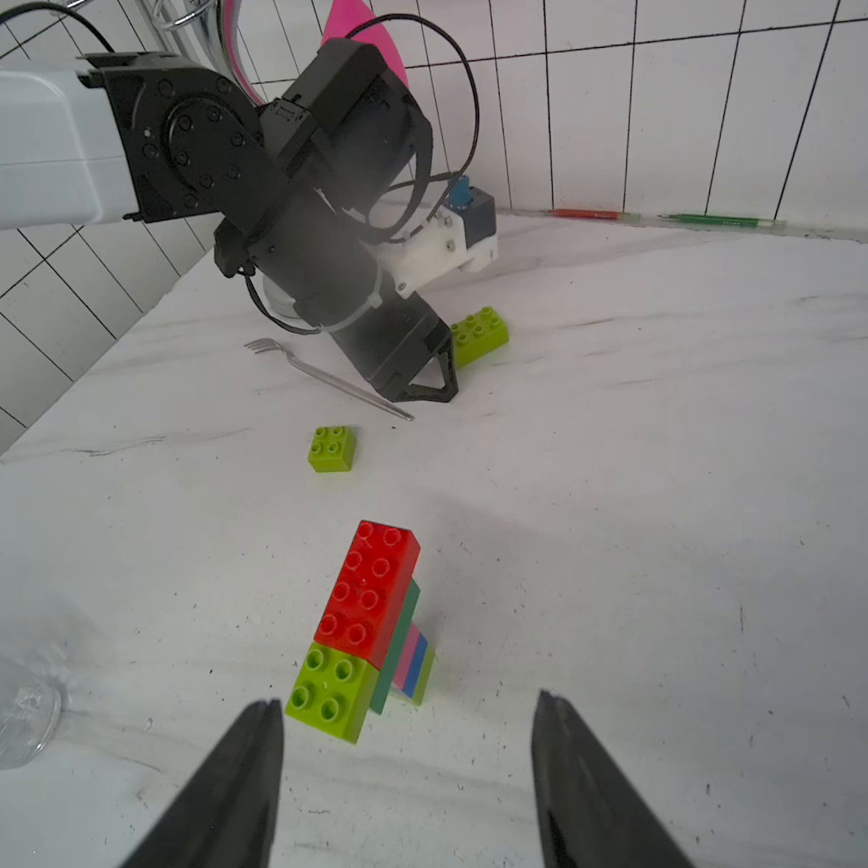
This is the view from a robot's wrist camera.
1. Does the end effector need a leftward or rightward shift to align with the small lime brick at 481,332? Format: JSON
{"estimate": "right"}
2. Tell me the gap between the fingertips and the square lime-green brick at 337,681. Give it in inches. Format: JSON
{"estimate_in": 5.7}
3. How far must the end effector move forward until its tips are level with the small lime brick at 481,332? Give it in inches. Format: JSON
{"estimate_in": 14.7}
